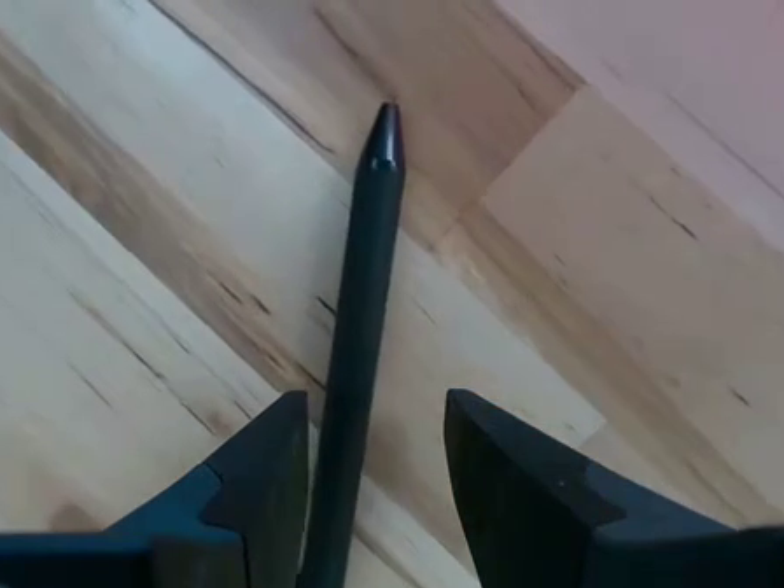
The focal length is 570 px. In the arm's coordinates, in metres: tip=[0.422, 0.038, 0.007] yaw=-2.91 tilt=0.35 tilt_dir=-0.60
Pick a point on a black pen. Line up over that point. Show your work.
Black pen: at (354, 333)
Where the gripper would land: (393, 397)
Gap right in the picture ≈ -0.008 m
Gap up in the picture ≈ 0.014 m
Picture right, in the arm's axes = (cos(yaw), sin(yaw)) = (cos(-2.91), sin(-2.91)) = (-0.973, -0.230)
Picture up, in the arm's axes = (-sin(yaw), cos(yaw)) = (0.230, -0.973)
Move = gap right · picture right + gap up · picture up = -0.008 · (-0.973, -0.230) + 0.014 · (0.230, -0.973) = (0.011, -0.012) m
New position = tip + move = (0.422, 0.038) + (0.011, -0.012) = (0.433, 0.026) m
Length of the move = √(0.011² + (-0.012)²) = 0.016 m
Lined up to begin with (within 0.02 m)? 0.016 < 0.02, so yes
